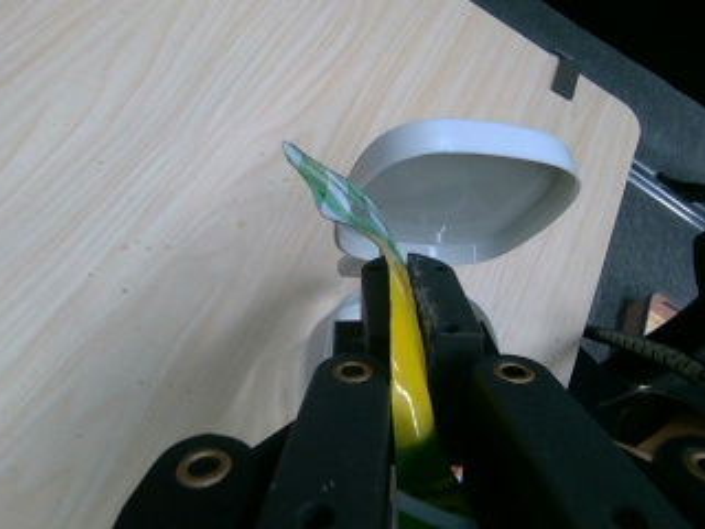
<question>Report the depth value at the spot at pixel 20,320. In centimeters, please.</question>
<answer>24.8 cm</answer>
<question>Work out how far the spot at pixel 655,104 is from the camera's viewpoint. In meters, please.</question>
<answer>1.387 m</answer>
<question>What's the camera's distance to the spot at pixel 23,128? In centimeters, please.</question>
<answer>28.2 cm</answer>
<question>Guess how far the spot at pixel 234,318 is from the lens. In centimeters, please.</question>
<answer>27.6 cm</answer>
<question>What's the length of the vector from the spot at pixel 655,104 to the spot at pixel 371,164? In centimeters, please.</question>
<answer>160.5 cm</answer>
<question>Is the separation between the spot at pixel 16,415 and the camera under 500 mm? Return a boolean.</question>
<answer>true</answer>
